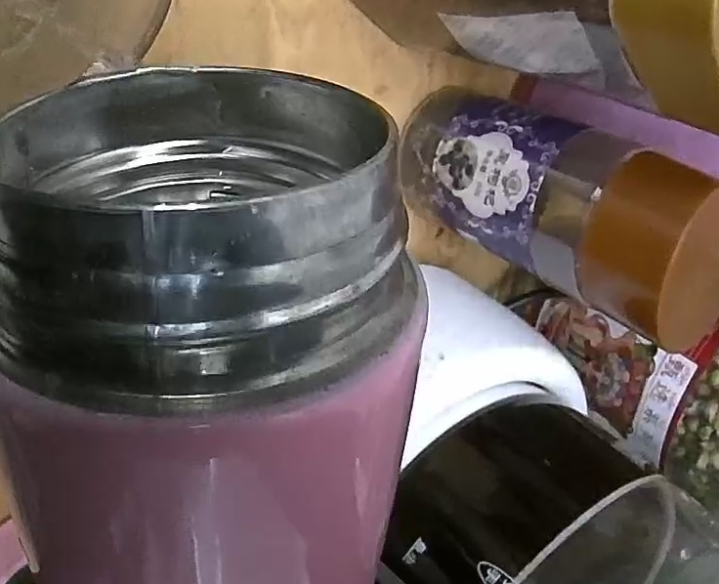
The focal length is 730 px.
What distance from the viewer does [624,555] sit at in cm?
19.5

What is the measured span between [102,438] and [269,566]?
0.083ft

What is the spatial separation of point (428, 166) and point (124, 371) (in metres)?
0.249

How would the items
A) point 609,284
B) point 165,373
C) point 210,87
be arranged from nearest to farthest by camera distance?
point 165,373 → point 210,87 → point 609,284

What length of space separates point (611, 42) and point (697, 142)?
9.5 centimetres

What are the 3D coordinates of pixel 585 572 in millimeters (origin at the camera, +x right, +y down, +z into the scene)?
(68, 77, 193)

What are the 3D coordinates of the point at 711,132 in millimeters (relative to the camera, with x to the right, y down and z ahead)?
(100, -47, 185)

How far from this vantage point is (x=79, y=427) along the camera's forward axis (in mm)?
61

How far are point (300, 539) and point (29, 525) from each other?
32 millimetres

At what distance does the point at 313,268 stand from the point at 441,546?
175mm

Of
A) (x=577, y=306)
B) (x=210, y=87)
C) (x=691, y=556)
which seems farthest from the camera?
(x=577, y=306)

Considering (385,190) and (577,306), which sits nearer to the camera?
(385,190)

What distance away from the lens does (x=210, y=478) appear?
64 mm

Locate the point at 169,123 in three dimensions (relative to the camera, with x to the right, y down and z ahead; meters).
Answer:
(-0.024, -0.022, 0.091)

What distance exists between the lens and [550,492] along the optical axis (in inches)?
8.55

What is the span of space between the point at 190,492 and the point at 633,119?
0.263 meters

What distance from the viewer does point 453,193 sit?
11.33 inches

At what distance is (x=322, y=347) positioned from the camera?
65 mm

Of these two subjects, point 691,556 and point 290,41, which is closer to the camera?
point 691,556

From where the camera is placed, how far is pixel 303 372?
6.5cm

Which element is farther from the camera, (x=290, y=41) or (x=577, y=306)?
(x=577, y=306)

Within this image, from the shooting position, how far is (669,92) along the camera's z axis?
182 millimetres

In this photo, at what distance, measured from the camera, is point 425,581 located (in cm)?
21.2
